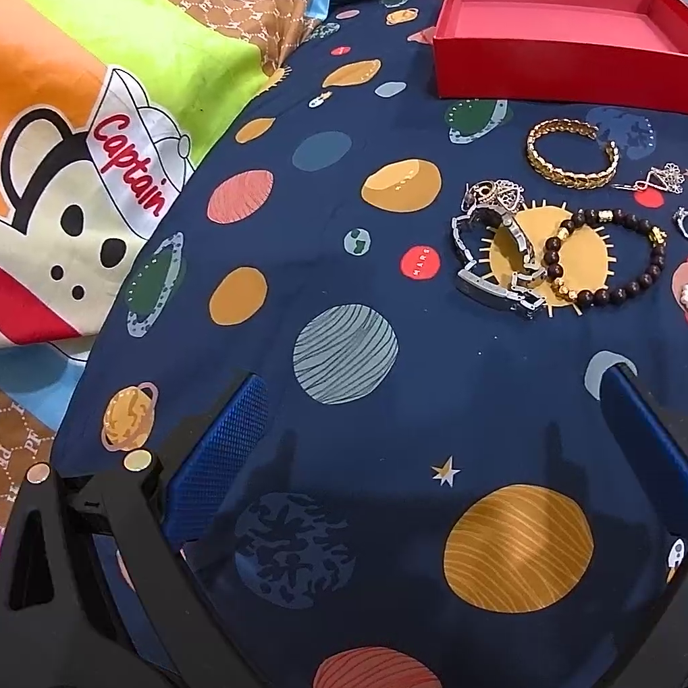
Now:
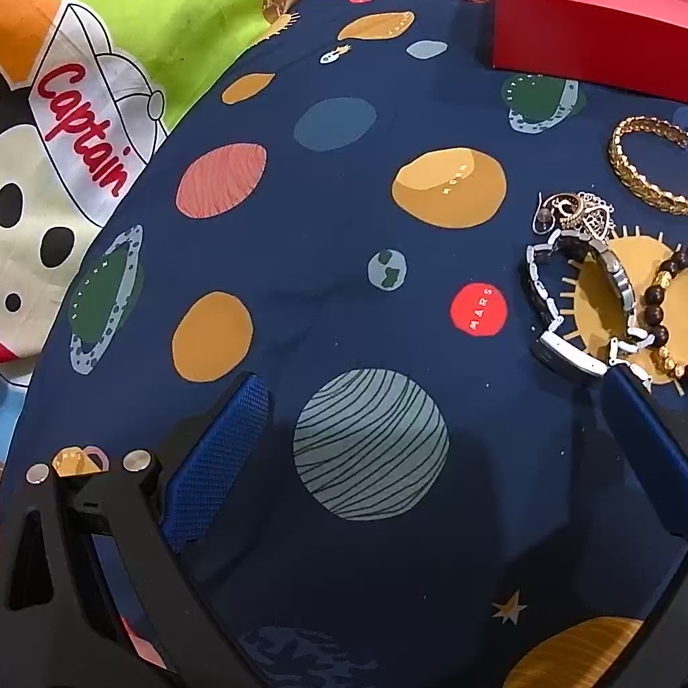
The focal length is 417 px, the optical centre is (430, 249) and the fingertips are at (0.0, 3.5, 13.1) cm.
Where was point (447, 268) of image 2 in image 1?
[399, 237]
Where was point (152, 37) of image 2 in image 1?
[178, 93]
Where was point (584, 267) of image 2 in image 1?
[498, 231]
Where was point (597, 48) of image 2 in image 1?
[521, 72]
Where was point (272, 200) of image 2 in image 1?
[277, 207]
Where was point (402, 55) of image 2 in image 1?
[371, 95]
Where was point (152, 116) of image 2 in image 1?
[182, 155]
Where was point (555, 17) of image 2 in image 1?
[484, 53]
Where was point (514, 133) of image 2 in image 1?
[452, 144]
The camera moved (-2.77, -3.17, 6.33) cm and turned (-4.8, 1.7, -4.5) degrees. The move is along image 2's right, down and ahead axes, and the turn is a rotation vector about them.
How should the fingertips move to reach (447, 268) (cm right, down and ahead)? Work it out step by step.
Match in image 1: (399, 237)
Lens distortion: small
With the camera's turn undone = (399, 237) rotated by (4.8, -1.7, 4.5) degrees = (389, 199)
Parallax in y = 199 − 268 = -69 px
Pixels from centre = 199 − 249 = -50 px
Depth = (focal length × move down − pixels from centre × move ahead) ÷ parallax = (417 × (-3.17) − (-50) × 6.33) ÷ (-69) = (-1321.89 − (-316.5)) ÷ (-69) = -1005.39 ÷ (-69) = 14.6 cm
Right of the camera = (x − centre x) × depth ÷ focal length = (447 − 430) × 14.6 ÷ 417 = 0.6 cm
Down from the camera = (y − centre y) × depth ÷ focal length = (268 − 249) × 14.6 ÷ 417 = 0.7 cm
Offset = (right, down, depth) − fingertips = (0.6, 0.7, 14.6) − (0.0, 3.5, 13.1) = (0.6, -2.8, 1.5) cm
If I closed now, would that point be between the fingertips? no
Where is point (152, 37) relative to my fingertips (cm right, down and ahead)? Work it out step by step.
Match in image 1: (178, 93)
Lens distortion: too large to triangulate
Depth by eye ≈ 17.7 cm
Right of the camera ≈ -16.0 cm
Down from the camera ≈ -12.3 cm
Offset = (right, down, depth) − fingertips = (-16.0, -12.3, 17.7) − (0.0, 3.5, 13.1) = (-16.0, -15.8, 4.6) cm
If I closed now, would that point be between the fingertips? no
